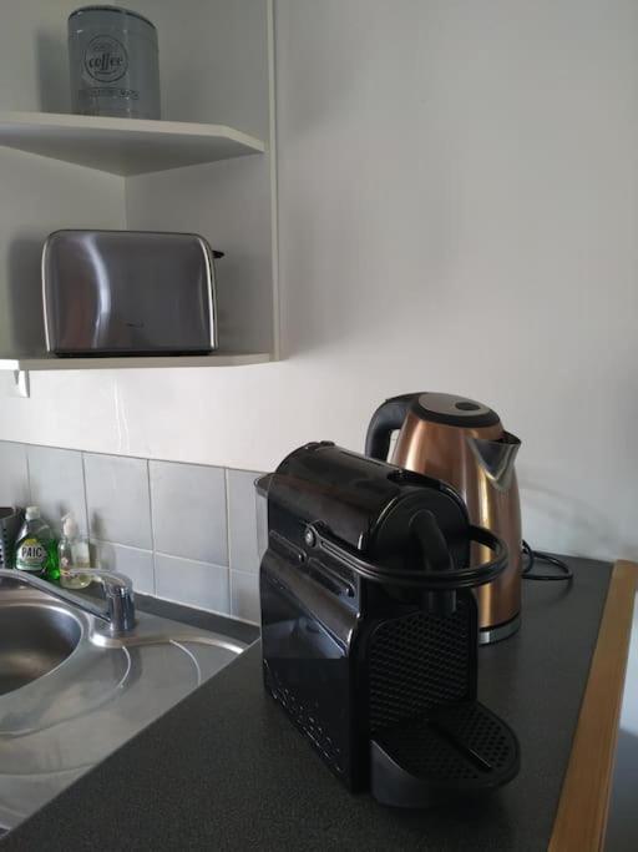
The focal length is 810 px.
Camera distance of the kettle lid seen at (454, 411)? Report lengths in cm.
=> The camera is 90.6 cm from the kettle lid seen at (454, 411).
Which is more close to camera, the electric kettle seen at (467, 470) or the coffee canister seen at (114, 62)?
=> The electric kettle, by the look of it.
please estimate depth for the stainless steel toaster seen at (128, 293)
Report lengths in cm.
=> The stainless steel toaster seen at (128, 293) sits about 116.6 cm away.
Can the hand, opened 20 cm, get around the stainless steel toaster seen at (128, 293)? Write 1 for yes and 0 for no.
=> 0
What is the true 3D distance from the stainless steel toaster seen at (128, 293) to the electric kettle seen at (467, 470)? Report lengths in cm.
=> Estimated: 57.2 cm.
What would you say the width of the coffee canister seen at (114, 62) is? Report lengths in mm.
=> I'd say 162 mm.
